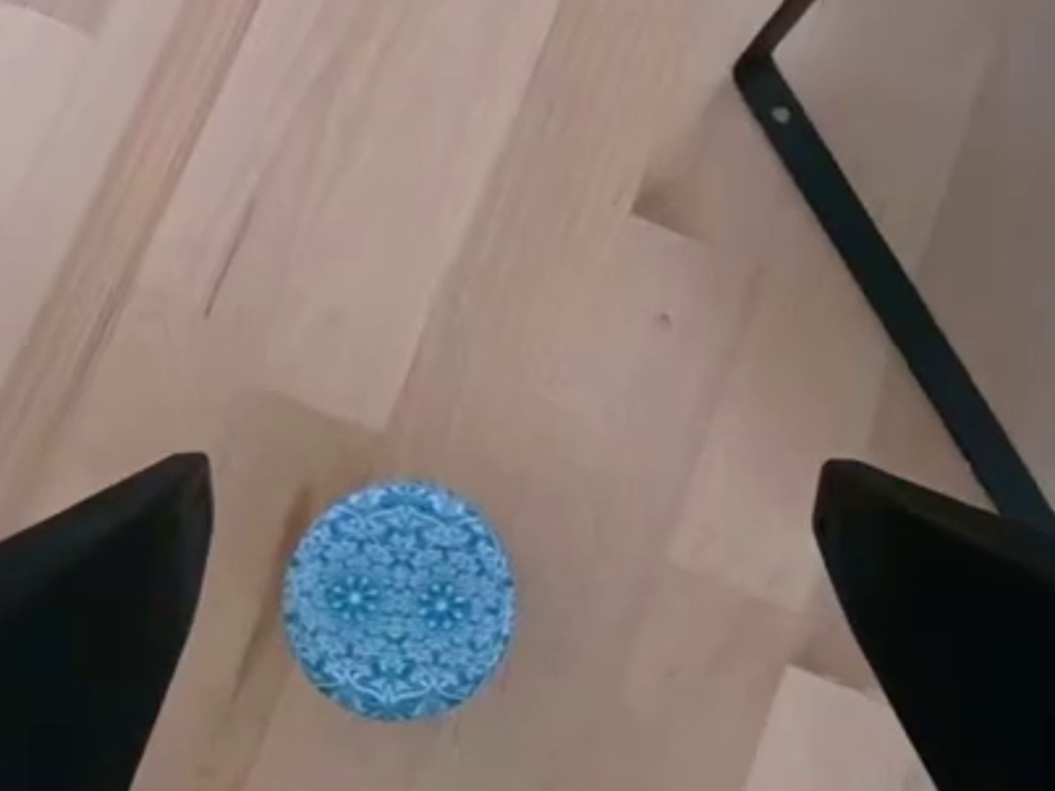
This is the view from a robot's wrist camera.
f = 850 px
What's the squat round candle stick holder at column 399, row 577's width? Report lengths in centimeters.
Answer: 6.1 centimeters
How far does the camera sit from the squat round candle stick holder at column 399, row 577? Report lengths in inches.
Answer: 8.9 inches
